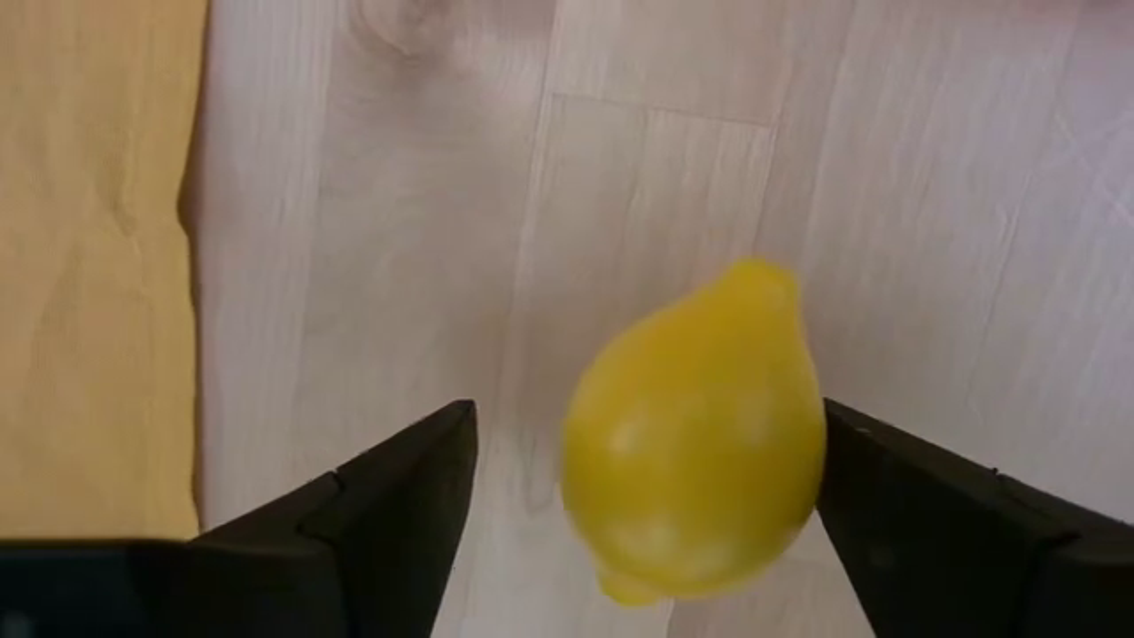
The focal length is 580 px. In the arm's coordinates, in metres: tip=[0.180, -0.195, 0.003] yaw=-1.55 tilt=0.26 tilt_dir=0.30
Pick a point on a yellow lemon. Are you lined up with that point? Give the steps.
Yellow lemon: pixel (697, 435)
Going straight down, the gripper lands at: (625, 424)
Offset right in the picture ≈ 0.011 m
Offset up in the picture ≈ 0.004 m
Picture right, in the arm's axes = (cos(yaw), sin(yaw)) = (cos(-1.55), sin(-1.55)) = (0.021, -1.000)
Picture up, in the arm's axes = (-sin(yaw), cos(yaw)) = (1.000, 0.021)
Move = offset right × picture right + offset up × picture up = 0.011 × (0.021, -1.000) + 0.004 × (1.000, 0.021) = (0.004, -0.011) m
Goal = tip + move = (0.180, -0.195) + (0.004, -0.011) = (0.184, -0.206) m
Distance to move = √(0.004² + (-0.011)²) = 0.012 m
Lined up (within 0.02 m)? 0.012 < 0.02, so yes
